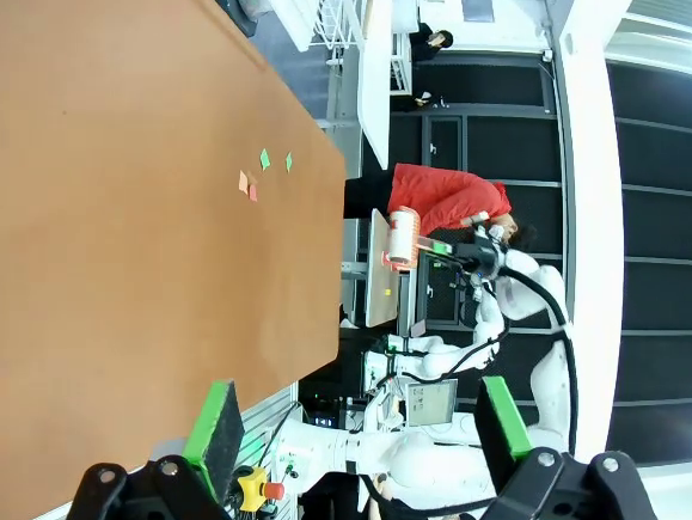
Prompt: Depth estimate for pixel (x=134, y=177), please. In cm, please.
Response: 39.8

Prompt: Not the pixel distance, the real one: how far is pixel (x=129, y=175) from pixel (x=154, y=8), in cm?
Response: 19.4

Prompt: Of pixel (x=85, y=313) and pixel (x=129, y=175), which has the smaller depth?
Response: pixel (x=85, y=313)

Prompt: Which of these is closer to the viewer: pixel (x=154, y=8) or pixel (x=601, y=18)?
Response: pixel (x=154, y=8)

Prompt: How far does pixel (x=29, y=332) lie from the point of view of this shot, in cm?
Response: 27.0

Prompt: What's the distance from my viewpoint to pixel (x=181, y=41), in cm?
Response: 45.3

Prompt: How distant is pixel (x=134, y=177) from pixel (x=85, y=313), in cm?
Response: 14.6

